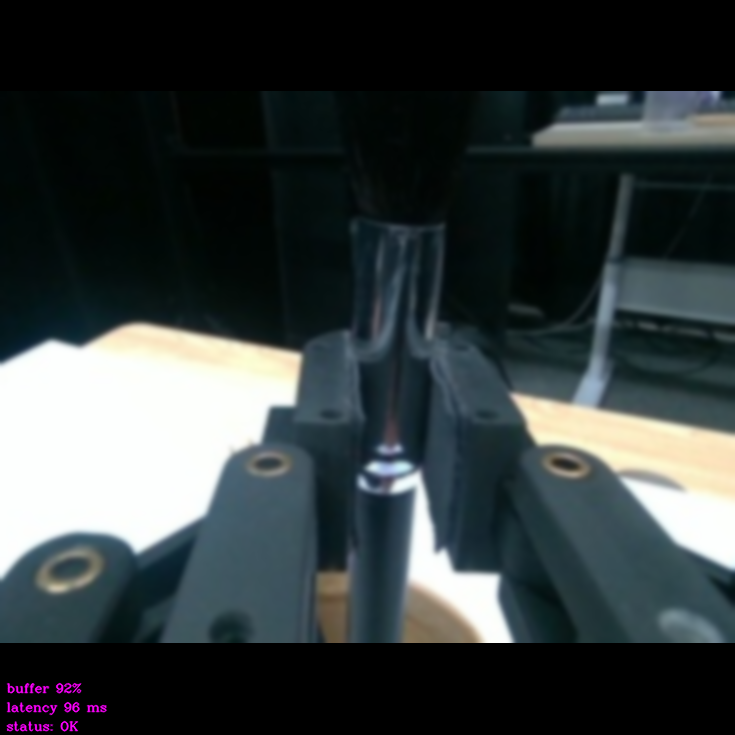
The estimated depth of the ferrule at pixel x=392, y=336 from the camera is 9 centimetres.
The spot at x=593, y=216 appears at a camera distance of 170 centimetres.
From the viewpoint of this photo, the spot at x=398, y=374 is 9 centimetres away.
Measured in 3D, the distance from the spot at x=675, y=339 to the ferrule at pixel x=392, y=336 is 207 centimetres.
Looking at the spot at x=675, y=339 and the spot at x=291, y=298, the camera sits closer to the spot at x=291, y=298.
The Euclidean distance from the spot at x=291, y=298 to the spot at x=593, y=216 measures 95 centimetres.
